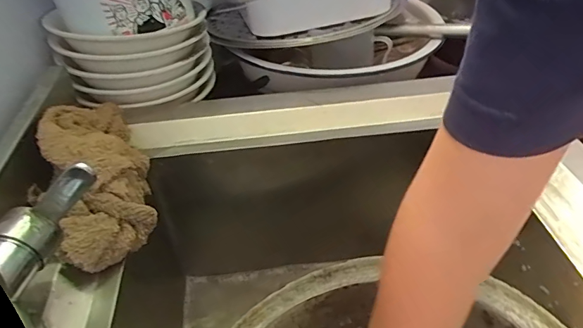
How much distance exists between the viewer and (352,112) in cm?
52.7

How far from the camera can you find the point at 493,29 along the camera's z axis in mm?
199

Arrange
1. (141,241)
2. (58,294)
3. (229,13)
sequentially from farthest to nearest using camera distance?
(229,13) > (141,241) > (58,294)

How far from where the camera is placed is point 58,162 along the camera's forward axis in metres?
0.382

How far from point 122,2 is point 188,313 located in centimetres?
39.8

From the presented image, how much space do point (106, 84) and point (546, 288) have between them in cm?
52.3

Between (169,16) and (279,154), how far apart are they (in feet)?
0.713

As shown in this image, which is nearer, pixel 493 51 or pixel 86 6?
pixel 493 51

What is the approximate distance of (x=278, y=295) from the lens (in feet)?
1.697

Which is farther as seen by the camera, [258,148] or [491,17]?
[258,148]

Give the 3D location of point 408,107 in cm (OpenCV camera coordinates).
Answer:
(14.0, -6.8, 53.0)

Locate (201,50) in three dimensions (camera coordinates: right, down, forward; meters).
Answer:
(-0.118, -0.150, 0.581)

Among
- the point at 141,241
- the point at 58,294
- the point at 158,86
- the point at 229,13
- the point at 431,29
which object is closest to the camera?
the point at 58,294

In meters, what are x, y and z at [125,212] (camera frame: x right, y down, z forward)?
(-0.142, 0.041, 0.379)

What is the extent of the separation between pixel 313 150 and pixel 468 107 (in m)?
0.291

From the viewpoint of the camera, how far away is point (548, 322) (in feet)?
1.259

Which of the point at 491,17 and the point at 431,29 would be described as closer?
the point at 491,17

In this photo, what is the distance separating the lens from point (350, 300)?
20.02 inches

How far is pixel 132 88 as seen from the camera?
0.543 meters

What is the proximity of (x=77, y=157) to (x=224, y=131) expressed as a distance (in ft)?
0.569

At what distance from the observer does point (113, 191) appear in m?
0.384

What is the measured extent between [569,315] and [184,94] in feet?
1.586

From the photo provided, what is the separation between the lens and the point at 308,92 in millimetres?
549
